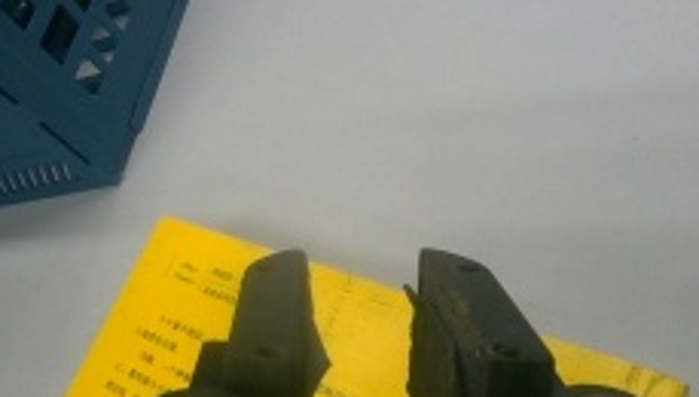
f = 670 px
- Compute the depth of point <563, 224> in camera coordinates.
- 0.174m or so.
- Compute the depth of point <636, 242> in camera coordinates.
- 0.164m or so.
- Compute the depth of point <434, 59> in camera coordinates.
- 0.224m or so.
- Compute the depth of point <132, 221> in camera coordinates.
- 0.243m or so.
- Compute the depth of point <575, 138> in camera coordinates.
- 0.187m or so.
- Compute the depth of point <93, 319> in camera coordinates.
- 0.225m or so.
